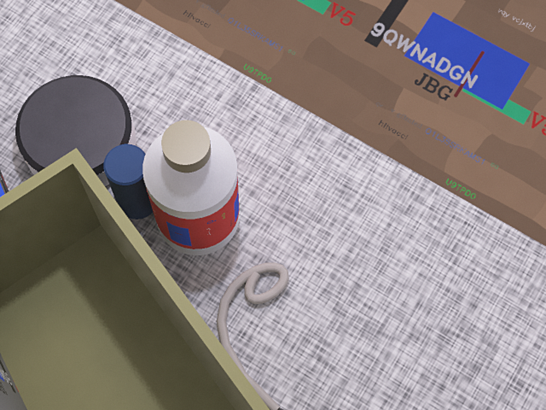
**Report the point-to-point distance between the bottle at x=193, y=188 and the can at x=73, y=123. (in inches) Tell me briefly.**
The bottle at x=193, y=188 and the can at x=73, y=123 are 5.6 in apart.

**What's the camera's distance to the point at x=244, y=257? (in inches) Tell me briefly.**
The distance between the lens and the point at x=244, y=257 is 27.9 in.

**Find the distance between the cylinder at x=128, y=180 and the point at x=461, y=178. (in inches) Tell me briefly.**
The cylinder at x=128, y=180 and the point at x=461, y=178 sit about 38.0 in from each other.

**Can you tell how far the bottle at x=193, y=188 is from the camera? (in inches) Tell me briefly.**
Looking through the camera, the bottle at x=193, y=188 is about 24.0 in away.

